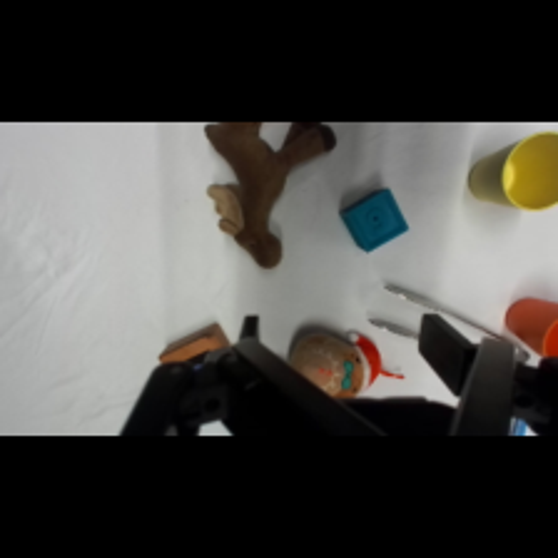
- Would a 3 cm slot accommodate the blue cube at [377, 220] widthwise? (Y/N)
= N.
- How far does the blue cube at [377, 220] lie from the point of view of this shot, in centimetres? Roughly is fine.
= 36
